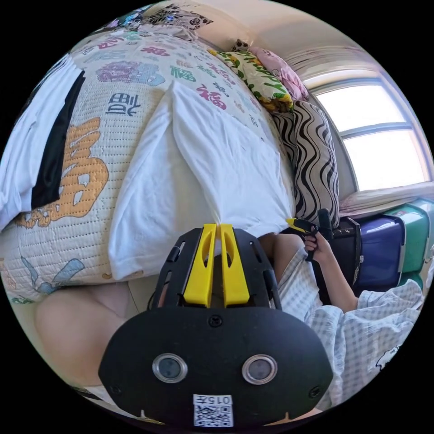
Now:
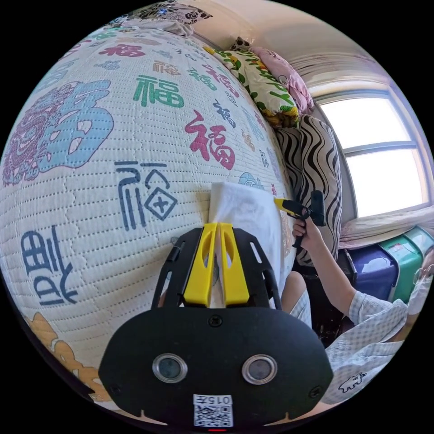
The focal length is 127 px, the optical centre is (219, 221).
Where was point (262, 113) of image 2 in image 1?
[259, 100]
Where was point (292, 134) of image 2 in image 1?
[287, 118]
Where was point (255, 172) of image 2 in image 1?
[243, 121]
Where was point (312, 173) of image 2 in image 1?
[303, 142]
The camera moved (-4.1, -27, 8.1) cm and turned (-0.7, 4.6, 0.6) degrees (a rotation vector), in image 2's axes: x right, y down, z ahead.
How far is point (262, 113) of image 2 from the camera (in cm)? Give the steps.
Match in image 1: (259, 100)
Lens distortion: too large to triangulate
Depth ~ 69.6 cm
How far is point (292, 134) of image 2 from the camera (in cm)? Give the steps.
Match in image 1: (287, 118)
Lens distortion: too large to triangulate
Depth ~ 79.3 cm
